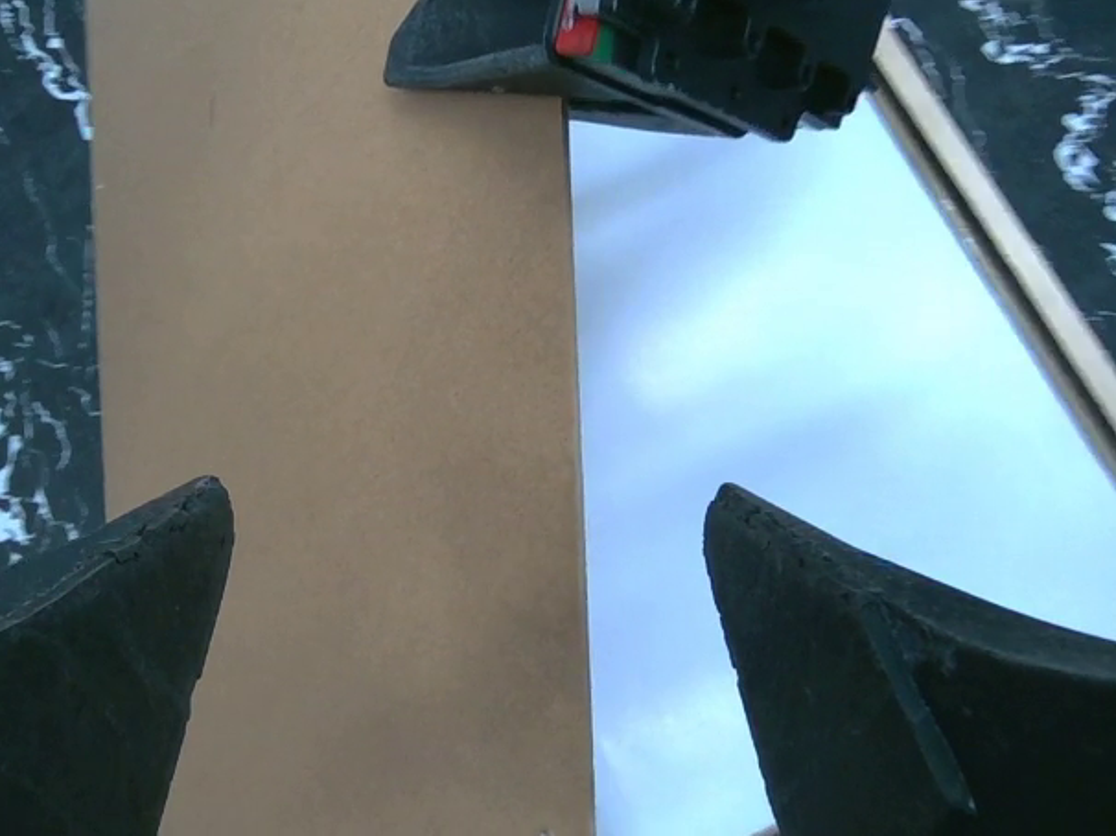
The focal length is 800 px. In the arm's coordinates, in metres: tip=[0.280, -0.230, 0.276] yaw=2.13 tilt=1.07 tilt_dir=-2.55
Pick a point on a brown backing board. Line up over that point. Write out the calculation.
Brown backing board: pixel (339, 264)
Going straight down, the gripper lands at: (477, 508)
Offset right in the image ≈ -0.040 m
Offset up in the image ≈ 0.068 m
Image right, in the arm's axes = (cos(yaw), sin(yaw)) = (cos(2.13), sin(2.13)) = (-0.531, 0.848)
Image up, in the arm's axes = (-sin(yaw), cos(yaw)) = (-0.848, -0.531)
Move = offset right * image right + offset up * image up = -0.040 * (-0.531, 0.848) + 0.068 * (-0.848, -0.531) = (-0.036, -0.070) m
Goal = tip + move = (0.280, -0.230) + (-0.036, -0.070) = (0.244, -0.300) m
Distance to move = sqrt((-0.036)^2 + (-0.070)^2) = 0.079 m
Lined up to begin with (within 0.02 m)? 0.079 >= 0.02, so no
